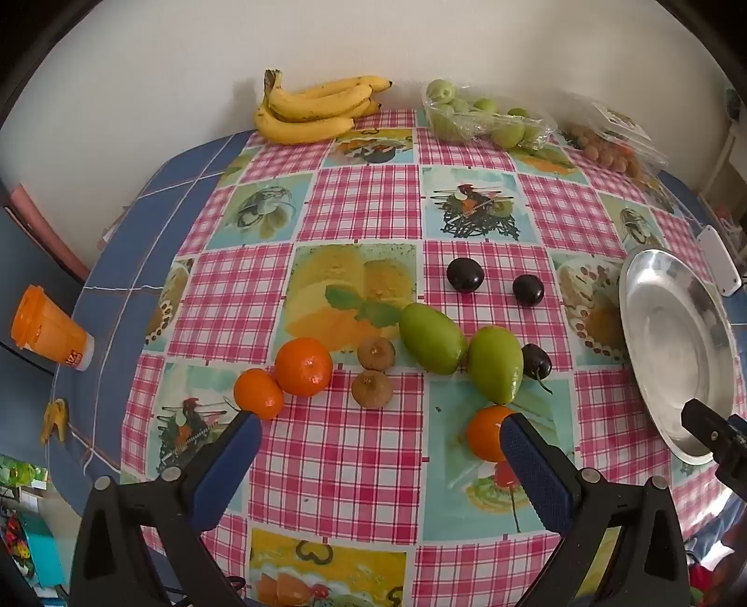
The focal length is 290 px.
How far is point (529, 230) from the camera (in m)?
0.247
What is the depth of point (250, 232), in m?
0.278
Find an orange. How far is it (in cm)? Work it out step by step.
Location: (302, 361)
Edge pixels: (303, 337), (303, 396)
Size in pixels = 396 - 337 = 59 px
Real size: about 3.8 cm
Depth = focal length * real size / size in pixels = 290 * 3.8 / 59 = 18.7 cm
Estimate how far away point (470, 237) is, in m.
0.248
